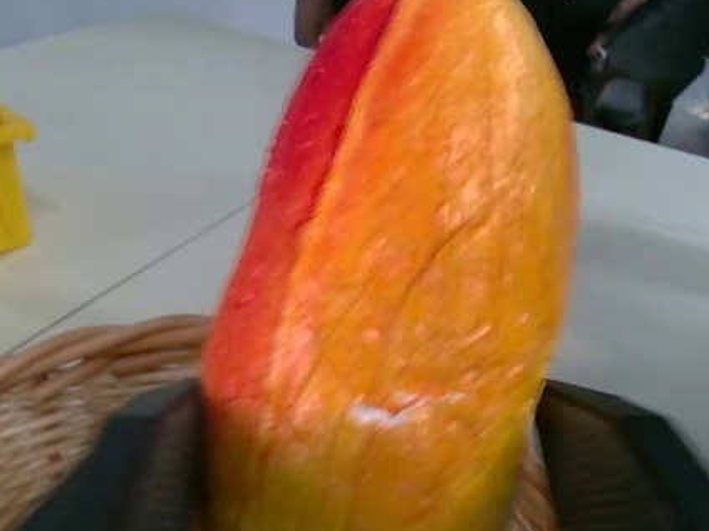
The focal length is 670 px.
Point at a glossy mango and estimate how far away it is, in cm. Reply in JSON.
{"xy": [382, 354], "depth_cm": 7.9}
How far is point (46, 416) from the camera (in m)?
0.207
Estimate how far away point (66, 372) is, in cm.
20.5
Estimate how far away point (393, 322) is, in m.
0.080
